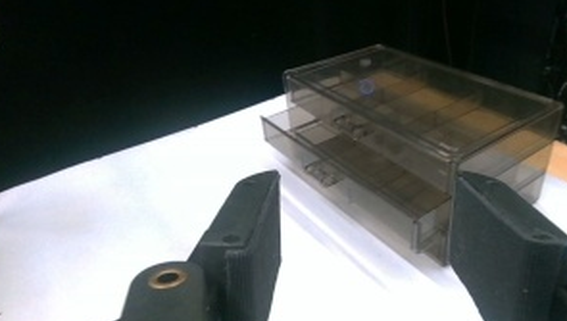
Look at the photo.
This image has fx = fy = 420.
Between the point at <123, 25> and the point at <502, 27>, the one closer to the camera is the point at <123, 25>.
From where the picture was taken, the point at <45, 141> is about 105.0 cm away.
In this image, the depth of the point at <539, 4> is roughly 131.7 cm.
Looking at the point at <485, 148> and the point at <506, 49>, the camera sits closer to the point at <485, 148>.
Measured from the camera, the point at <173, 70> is 116.7 cm away.
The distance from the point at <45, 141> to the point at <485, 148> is 104.3 cm.
